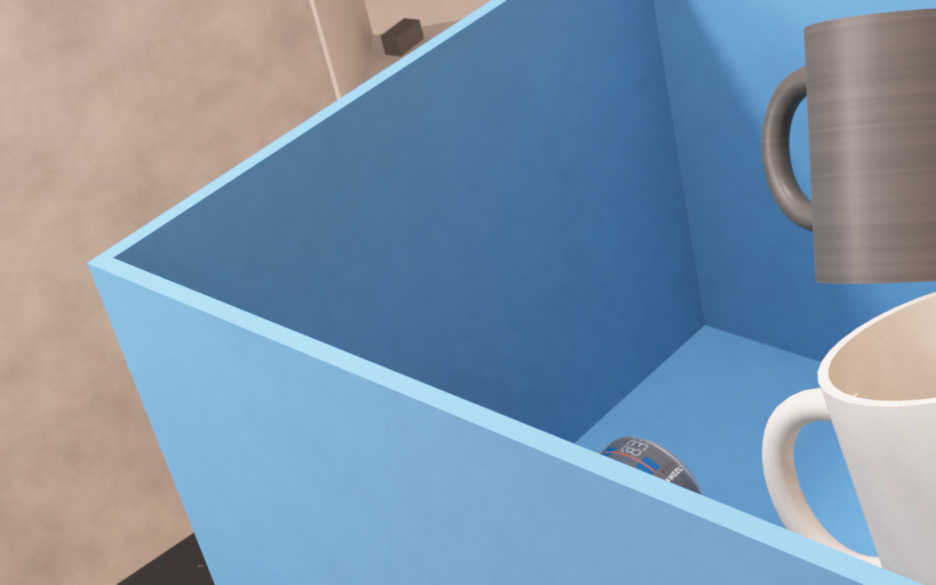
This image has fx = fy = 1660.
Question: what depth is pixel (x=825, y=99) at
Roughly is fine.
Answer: 53 cm

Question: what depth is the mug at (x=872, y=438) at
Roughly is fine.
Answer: 46 cm

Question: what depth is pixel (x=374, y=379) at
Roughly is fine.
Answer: 46 cm

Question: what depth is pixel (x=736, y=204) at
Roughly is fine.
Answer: 76 cm

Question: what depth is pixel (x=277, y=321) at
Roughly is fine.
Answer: 61 cm

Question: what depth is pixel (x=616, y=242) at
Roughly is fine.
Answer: 75 cm

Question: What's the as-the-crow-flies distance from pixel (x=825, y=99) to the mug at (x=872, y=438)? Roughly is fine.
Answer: 12 cm

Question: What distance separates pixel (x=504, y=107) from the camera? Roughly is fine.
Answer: 67 cm

